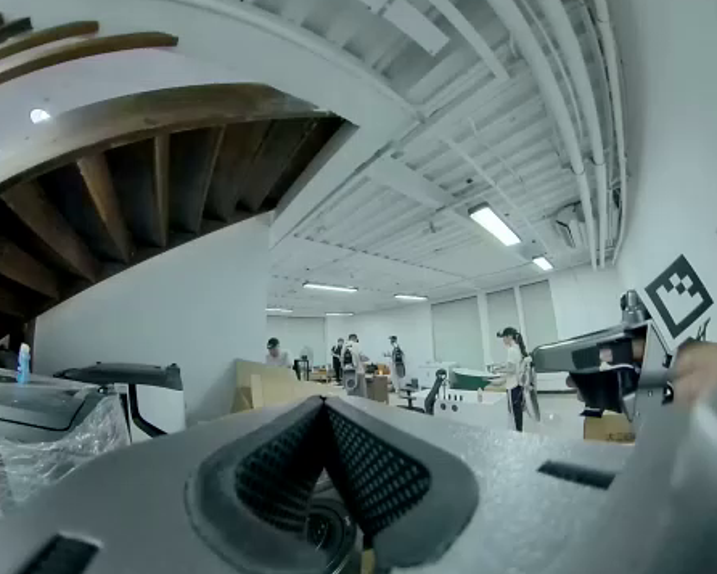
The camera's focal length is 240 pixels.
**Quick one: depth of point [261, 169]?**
1.40 m

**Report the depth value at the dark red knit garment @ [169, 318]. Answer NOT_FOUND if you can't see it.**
NOT_FOUND

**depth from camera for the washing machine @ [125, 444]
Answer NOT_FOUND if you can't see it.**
NOT_FOUND

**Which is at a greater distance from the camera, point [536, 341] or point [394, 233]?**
Point [536, 341]

